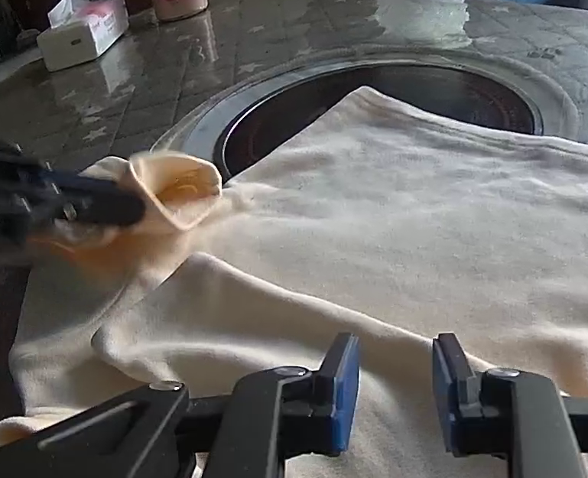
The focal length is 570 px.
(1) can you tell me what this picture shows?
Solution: a robot gripper is over a cream piece of clothing spread on a table, while another dark arm at the left seems to be handling a bunched part of it.
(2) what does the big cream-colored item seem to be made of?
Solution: soft fabric
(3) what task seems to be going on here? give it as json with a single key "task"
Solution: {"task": "folding a garment"}
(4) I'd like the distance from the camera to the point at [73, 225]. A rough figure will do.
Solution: About 243 millimetres from the camera.
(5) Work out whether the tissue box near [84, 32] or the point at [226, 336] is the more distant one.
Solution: The tissue box near [84, 32], I'd say.
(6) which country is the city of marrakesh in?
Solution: marrakesh is in morocco.
